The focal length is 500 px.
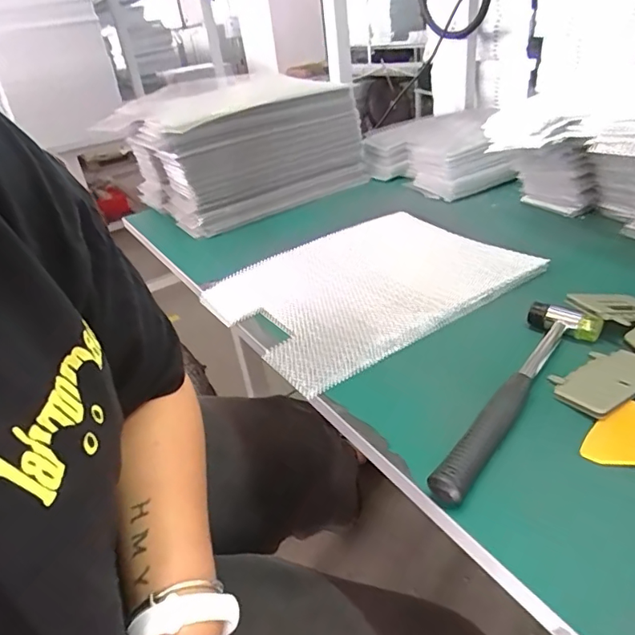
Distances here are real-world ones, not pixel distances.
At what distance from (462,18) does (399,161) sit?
47.3cm

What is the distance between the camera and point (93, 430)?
26.2 centimetres

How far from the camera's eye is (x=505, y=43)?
3.276 feet

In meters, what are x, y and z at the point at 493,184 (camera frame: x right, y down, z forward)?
(0.264, -0.199, 0.753)

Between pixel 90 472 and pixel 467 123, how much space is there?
809 mm

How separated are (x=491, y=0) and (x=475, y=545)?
3.539 ft

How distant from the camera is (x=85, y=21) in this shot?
1556 mm

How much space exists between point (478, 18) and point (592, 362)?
3.025 feet

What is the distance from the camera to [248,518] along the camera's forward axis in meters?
0.570

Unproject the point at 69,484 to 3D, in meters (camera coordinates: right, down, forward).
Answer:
(-0.118, 0.079, 0.238)

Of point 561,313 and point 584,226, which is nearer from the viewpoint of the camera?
point 561,313

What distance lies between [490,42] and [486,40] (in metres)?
0.017

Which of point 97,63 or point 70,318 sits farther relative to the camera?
point 97,63

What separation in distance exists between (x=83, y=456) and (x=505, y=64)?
108.7 centimetres

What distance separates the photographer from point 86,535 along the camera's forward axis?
0.811ft

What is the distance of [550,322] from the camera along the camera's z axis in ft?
1.544

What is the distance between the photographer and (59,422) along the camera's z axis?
24.1cm

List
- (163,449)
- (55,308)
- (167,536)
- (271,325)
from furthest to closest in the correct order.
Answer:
(271,325) > (163,449) > (167,536) > (55,308)

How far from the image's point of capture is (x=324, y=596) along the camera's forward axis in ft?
1.482

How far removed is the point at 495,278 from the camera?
543mm

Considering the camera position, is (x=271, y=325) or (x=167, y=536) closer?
(x=167, y=536)

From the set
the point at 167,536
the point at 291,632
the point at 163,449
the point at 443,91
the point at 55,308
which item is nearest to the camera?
the point at 55,308

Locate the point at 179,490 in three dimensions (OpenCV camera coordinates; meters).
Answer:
(-0.101, 0.127, 0.369)
